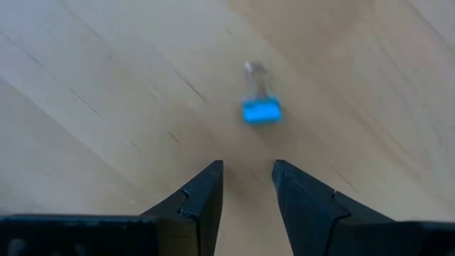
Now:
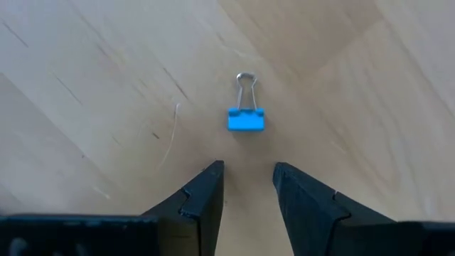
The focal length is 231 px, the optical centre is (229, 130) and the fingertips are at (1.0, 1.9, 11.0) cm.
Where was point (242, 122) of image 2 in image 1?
[258, 112]
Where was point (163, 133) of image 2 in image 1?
[179, 132]
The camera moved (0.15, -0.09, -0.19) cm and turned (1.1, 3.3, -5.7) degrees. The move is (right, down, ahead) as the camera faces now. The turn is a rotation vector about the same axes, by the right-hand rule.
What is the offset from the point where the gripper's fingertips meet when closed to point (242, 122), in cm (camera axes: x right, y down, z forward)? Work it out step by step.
Same point in image 1: (258, 112)
Lens distortion: small
With the camera's turn undone = (258, 112) rotated by (-1.1, -3.3, 5.7) degrees = (246, 119)
Shift in x = 246 - 242 = 4 px, too small to triangulate
Depth by eye ≈ 10.0 cm
Right of the camera = (x - centre x) * depth / focal length = (242 - 229) * 10.0 / 231 = 0.6 cm
Down from the camera = (y - centre y) * depth / focal length = (122 - 130) * 10.0 / 231 = -0.3 cm
Offset = (right, down, depth) - fingertips = (0.6, -0.3, 10.0) - (1.0, 1.9, 11.0) = (-0.4, -2.2, -1.0) cm
Between the fingers? no
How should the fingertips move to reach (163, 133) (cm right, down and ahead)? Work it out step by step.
Same point in image 1: (179, 132)
Lens distortion: small
With the camera's turn undone = (179, 132) rotated by (-1.1, -3.3, 5.7) degrees = (165, 131)
Shift in x = 165 - 163 = 2 px, too small to triangulate
Depth by eye ≈ 10.5 cm
Right of the camera = (x - centre x) * depth / focal length = (163 - 229) * 10.5 / 231 = -3.0 cm
Down from the camera = (y - centre y) * depth / focal length = (133 - 130) * 10.5 / 231 = 0.1 cm
Offset = (right, down, depth) - fingertips = (-3.0, 0.1, 10.5) - (1.0, 1.9, 11.0) = (-4.0, -1.8, -0.5) cm
Between the fingers? no
